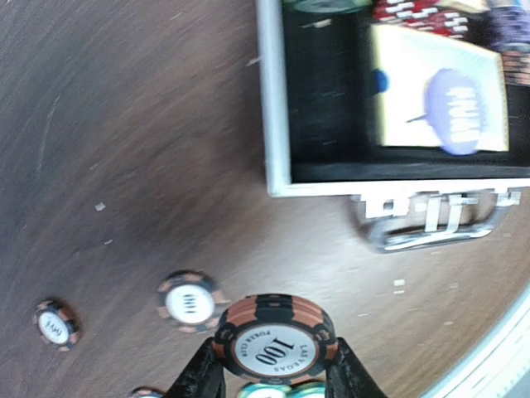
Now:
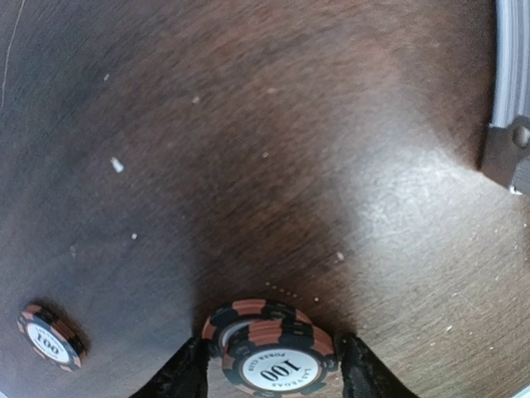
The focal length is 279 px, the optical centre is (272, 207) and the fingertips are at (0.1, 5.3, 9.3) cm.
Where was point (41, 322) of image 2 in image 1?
[52, 309]
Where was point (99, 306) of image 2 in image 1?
[89, 291]
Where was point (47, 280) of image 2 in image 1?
[58, 278]
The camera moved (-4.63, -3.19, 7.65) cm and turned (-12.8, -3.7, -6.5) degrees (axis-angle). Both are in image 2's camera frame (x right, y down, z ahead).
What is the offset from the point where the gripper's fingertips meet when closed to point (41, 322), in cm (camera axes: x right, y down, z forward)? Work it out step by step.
Match in image 1: (52, 309)
Lens distortion: large, but it has little effect on this depth
Corrected for the turn = (52, 309) rotated by (12.8, 3.7, 6.5) degrees = (83, 218)
Disparity in y = 218 − 322 = -104 px
Pixels from centre = 218 − 207 = 11 px
Depth = (focal length × move down − pixels from centre × move ahead) / disparity = (279 × (-3.19) − 11 × 7.65) / (-104) = (-890.01 − 84.15) / (-104) = -974.16 / (-104) = 9.4 cm
Right of the camera ≈ -11.0 cm
Down from the camera ≈ 5.4 cm
From the fingertips = (right, down, depth) − fingertips = (-11.0, 5.4, 9.4) − (0.1, 5.3, 9.3) = (-11.1, 0.1, 0.1) cm
Would the fingertips close on that exact spot? no
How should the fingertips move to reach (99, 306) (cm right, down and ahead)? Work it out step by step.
Match in image 1: (89, 291)
Lens distortion: large, but it has little effect on this depth
Corrected for the turn = (89, 291) rotated by (12.8, 3.7, 6.5) degrees = (115, 206)
Disparity in y = 206 − 306 = -100 px
Pixels from centre = 206 − 207 = -1 px
Depth = (focal length × move down − pixels from centre × move ahead) / disparity = (279 × (-3.19) − (-1) × 7.65) / (-100) = (-890.01 − (-7.65)) / (-100) = -882.36 / (-100) = 8.8 cm
Right of the camera ≈ -6.6 cm
Down from the camera ≈ 3.8 cm
From the fingertips = (right, down, depth) − fingertips = (-6.6, 3.8, 8.8) − (0.1, 5.3, 9.3) = (-6.7, -1.5, -0.5) cm
Would the fingertips close on that exact spot? no
